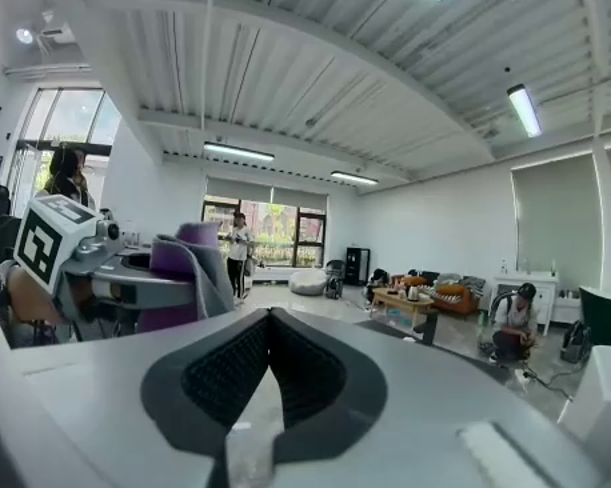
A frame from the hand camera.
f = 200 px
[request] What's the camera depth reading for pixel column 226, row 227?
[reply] In this image, the depth of pixel column 226, row 227 is roughly 467 cm.
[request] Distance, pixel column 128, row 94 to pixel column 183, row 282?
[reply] From pixel column 128, row 94 to pixel column 183, row 282 it is 301 cm.
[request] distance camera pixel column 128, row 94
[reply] Pixel column 128, row 94 is at a depth of 144 cm.
